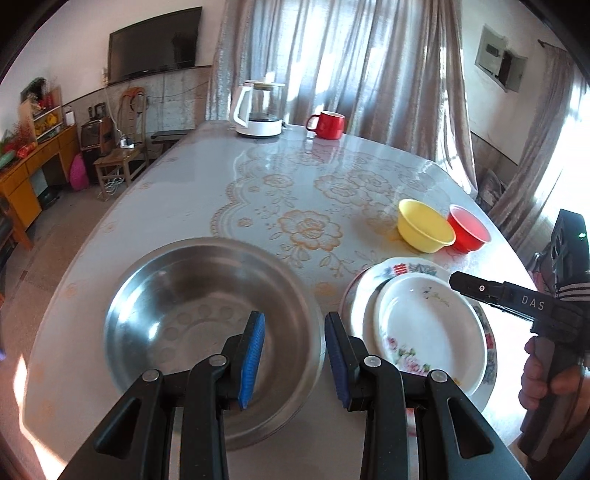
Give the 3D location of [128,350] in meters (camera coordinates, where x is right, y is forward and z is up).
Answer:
(-0.129, 0.132, -0.072)

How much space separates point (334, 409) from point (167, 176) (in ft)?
1.494

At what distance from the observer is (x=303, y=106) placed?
1.479m

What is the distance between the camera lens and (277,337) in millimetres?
184

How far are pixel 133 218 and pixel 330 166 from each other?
1.383 feet

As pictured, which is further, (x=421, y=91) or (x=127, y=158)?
(x=127, y=158)

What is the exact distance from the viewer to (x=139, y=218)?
0.929ft

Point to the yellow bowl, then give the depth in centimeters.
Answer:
[424, 225], 36.3 centimeters

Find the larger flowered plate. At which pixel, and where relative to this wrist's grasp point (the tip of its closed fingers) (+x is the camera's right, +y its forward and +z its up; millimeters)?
(369, 288), offset (74, 76, 6)

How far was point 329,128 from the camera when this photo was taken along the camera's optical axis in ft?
2.032

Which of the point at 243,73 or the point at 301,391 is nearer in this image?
the point at 301,391

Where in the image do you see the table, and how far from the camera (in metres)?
(207, 185), 0.364 metres

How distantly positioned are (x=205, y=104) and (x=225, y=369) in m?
2.078

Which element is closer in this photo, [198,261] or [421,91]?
[198,261]

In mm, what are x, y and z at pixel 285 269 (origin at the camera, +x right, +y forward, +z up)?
(-6, 193, -10)

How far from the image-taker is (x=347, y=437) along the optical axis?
143 mm

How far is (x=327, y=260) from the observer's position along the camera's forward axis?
0.922ft

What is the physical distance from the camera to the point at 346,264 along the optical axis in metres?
0.280

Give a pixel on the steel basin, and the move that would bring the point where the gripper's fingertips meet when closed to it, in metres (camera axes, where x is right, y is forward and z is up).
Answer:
(207, 307), offset (-0.082, 0.075, -0.013)

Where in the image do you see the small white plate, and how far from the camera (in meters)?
[428, 325], 0.219 meters

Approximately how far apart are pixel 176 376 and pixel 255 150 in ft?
1.719

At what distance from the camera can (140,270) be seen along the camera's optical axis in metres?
0.162
